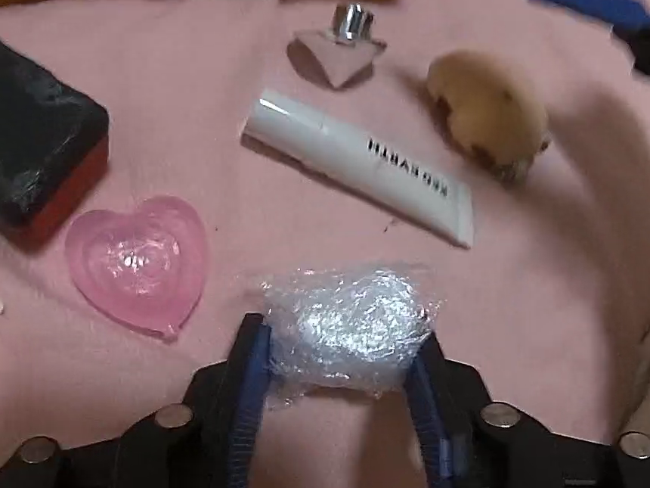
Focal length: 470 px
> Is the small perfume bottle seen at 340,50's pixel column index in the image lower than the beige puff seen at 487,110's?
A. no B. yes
B.
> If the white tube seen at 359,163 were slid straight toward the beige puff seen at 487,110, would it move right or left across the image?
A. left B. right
B.
